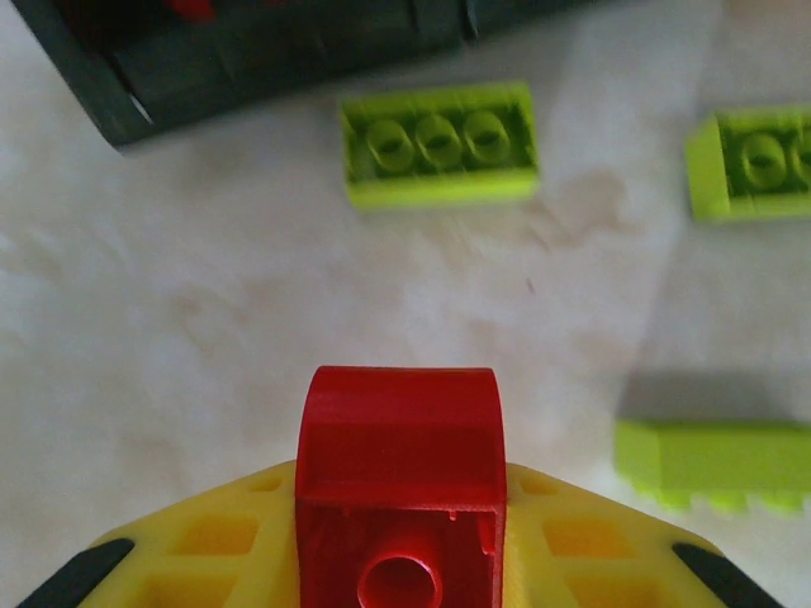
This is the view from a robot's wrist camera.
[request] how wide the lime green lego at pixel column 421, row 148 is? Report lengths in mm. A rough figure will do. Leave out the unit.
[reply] 37
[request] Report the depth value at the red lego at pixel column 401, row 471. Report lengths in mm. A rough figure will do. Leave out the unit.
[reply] 77
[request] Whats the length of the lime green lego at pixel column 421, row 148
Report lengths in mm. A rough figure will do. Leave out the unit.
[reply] 63
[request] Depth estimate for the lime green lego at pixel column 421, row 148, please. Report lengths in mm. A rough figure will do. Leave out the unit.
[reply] 165
